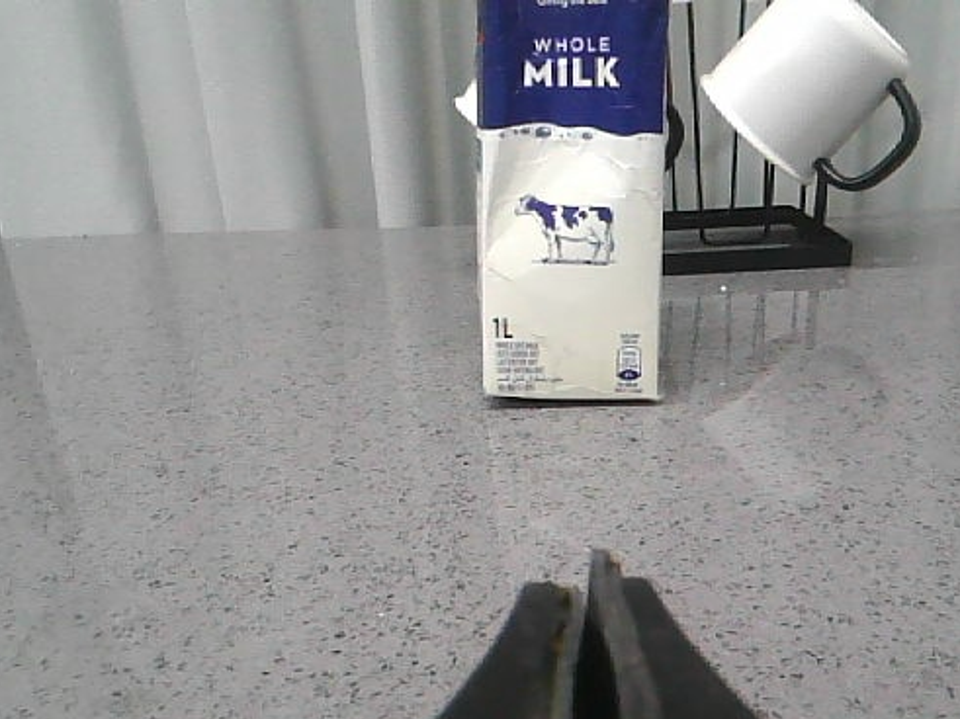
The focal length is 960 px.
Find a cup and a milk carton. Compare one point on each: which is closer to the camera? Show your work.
Cup: pixel (810, 69), depth ≈ 53.3 cm
Milk carton: pixel (571, 69), depth ≈ 35.5 cm
Compare the depths: 35.5 < 53.3
Closer: milk carton
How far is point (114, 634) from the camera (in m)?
0.268
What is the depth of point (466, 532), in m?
0.313
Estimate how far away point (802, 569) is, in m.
0.287
